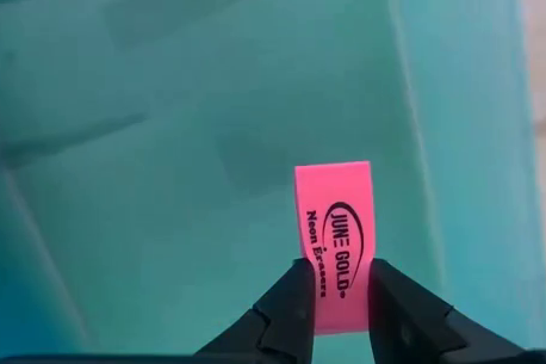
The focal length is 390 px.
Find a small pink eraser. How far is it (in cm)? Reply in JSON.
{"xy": [334, 185], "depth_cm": 9.9}
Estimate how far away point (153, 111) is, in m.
0.156
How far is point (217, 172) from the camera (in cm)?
16.5
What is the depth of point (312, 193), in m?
0.099
